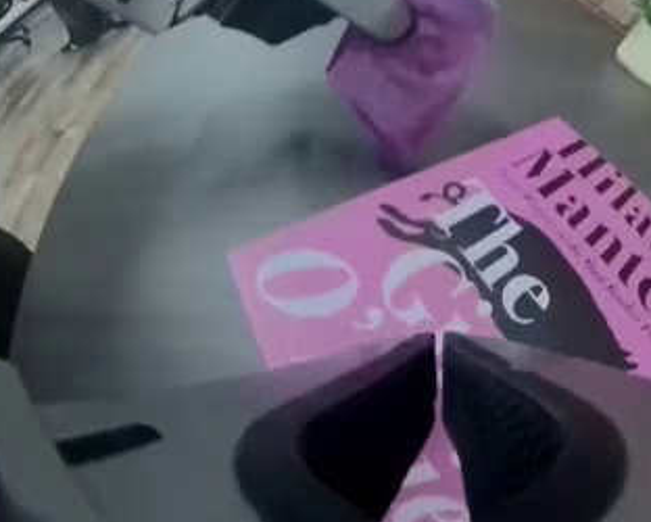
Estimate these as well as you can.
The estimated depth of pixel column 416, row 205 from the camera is 15.3 centimetres.
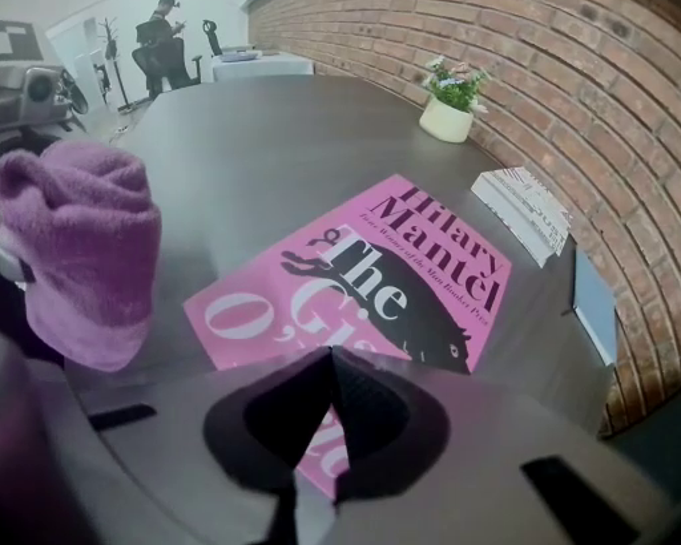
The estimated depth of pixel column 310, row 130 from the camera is 29.7 centimetres.
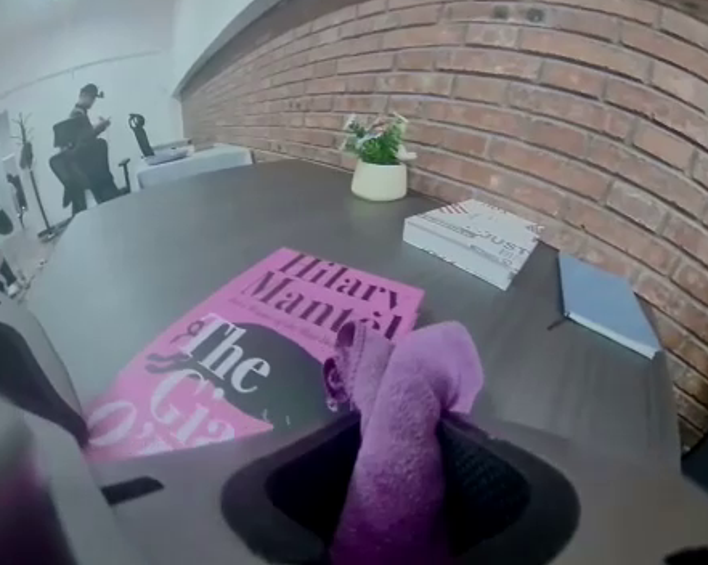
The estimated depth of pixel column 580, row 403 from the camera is 13.7 centimetres.
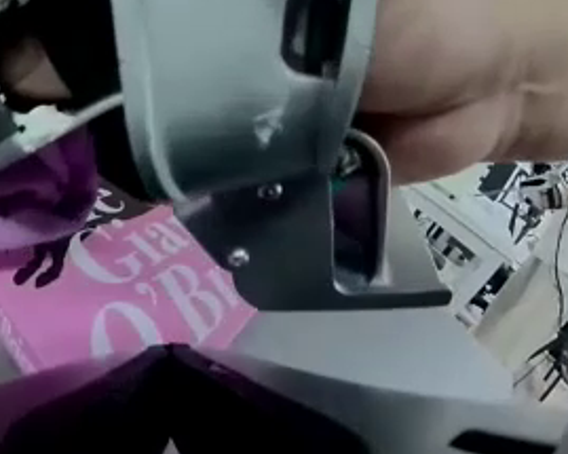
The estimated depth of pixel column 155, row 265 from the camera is 14.9 centimetres.
